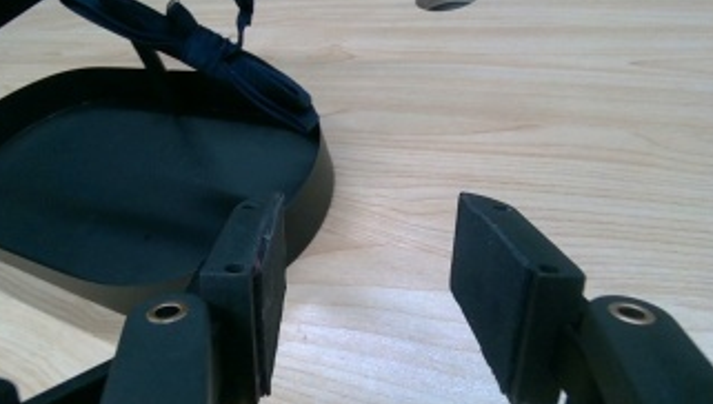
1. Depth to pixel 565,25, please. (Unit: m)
0.320
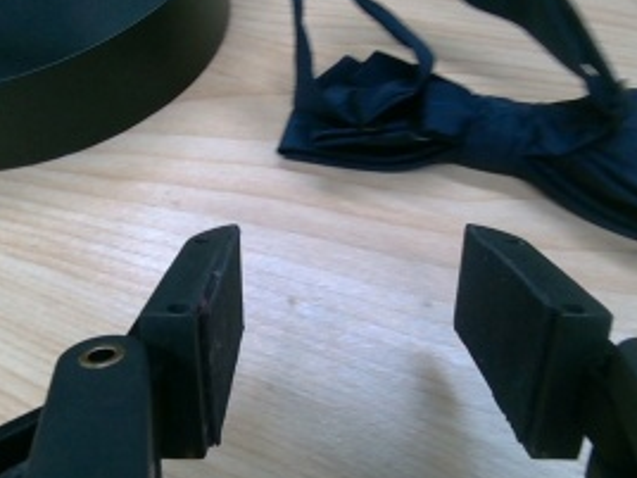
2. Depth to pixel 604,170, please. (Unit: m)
0.131
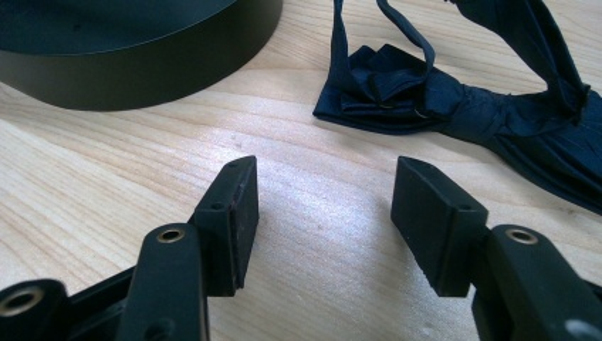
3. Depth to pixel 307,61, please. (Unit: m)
0.147
